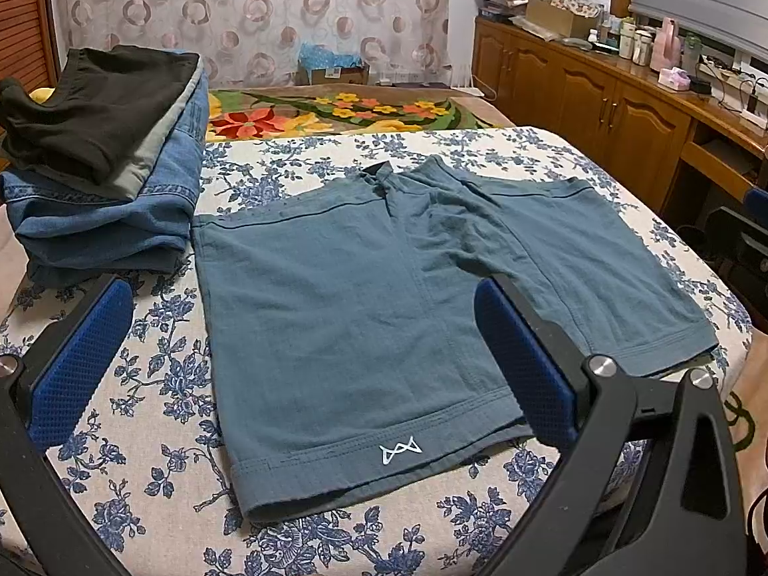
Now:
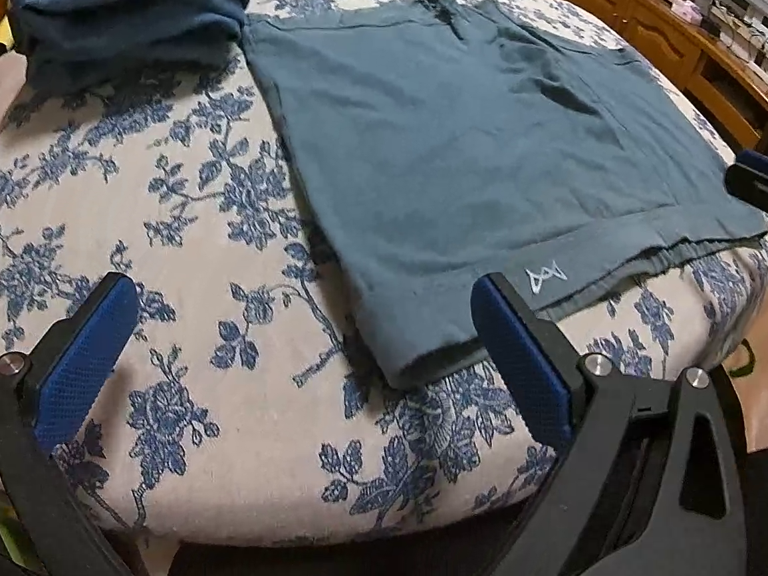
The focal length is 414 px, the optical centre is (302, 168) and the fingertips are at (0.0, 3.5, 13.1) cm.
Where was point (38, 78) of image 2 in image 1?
[35, 275]
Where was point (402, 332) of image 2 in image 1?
[253, 490]
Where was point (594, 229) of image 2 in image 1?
[470, 403]
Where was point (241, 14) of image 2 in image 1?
[187, 226]
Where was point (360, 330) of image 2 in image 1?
[233, 484]
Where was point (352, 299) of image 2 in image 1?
[229, 465]
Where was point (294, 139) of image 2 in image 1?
[216, 341]
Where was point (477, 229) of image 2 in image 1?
[349, 412]
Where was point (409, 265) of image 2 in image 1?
[280, 443]
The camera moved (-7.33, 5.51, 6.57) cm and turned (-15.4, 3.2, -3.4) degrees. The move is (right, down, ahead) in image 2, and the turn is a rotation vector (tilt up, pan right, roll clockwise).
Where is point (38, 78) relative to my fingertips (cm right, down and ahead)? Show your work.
Same point in image 1: (35, 275)
Lens distortion: too large to triangulate
Estimated depth ≈ 21.2 cm
Right of the camera ≈ -16.2 cm
Down from the camera ≈ -5.6 cm
From the fingertips = (right, down, depth) − fingertips = (-16.2, -5.6, 21.2) − (0.0, 3.5, 13.1) = (-16.2, -9.1, 8.1) cm
Between the fingers? no
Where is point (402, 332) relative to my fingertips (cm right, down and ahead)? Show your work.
Same point in image 1: (253, 490)
Lens distortion: too large to triangulate
Estimated depth ≈ 12.5 cm
Right of the camera ≈ 3.3 cm
Down from the camera ≈ 5.4 cm
From the fingertips = (right, down, depth) − fingertips = (3.3, 5.4, 12.5) − (0.0, 3.5, 13.1) = (3.3, 1.9, -0.6) cm
Between the fingers? maybe
